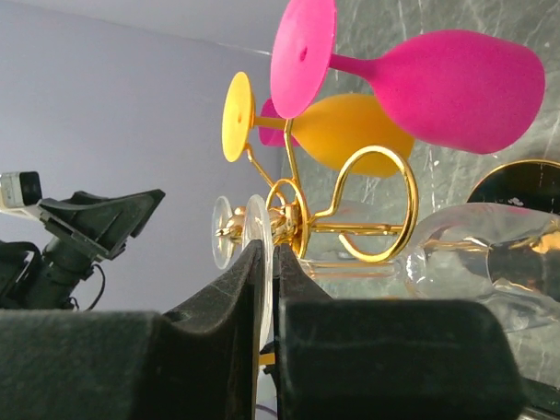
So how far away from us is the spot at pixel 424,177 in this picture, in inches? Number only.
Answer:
20.2
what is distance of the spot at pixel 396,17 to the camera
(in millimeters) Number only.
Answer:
574
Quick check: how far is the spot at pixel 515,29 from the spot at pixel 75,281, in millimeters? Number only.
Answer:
607
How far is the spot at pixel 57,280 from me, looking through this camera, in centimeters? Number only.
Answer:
45.0
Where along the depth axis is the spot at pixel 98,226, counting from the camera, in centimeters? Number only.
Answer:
42.2
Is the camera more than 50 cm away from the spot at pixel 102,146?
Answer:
Yes.
